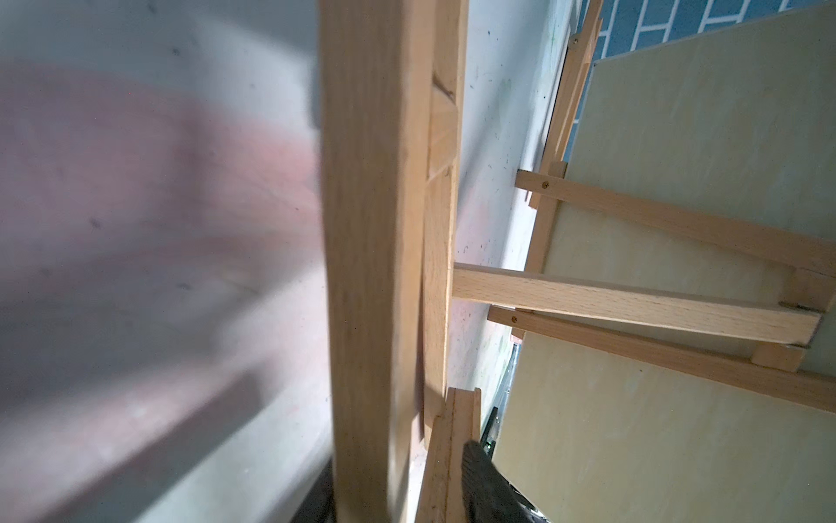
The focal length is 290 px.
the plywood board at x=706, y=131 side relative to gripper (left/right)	Right.
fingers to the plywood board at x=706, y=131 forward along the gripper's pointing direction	17.4 centimetres.
